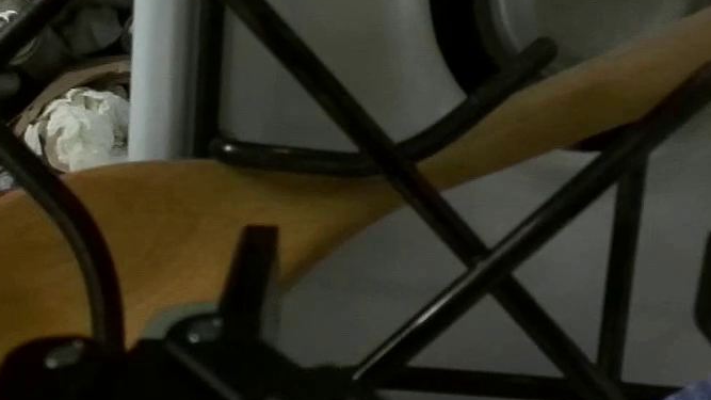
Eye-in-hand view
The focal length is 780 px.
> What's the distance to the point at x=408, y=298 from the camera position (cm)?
About 24.8 centimeters.
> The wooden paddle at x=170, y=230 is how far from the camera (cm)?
That's 19.0 centimeters.
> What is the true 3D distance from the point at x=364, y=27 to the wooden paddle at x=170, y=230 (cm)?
Approximately 9.0 centimeters.
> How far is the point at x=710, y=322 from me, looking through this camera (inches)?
Looks like 6.2 inches.
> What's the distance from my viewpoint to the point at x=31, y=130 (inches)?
It's 18.8 inches away.
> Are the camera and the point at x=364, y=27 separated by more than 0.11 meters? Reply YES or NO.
YES
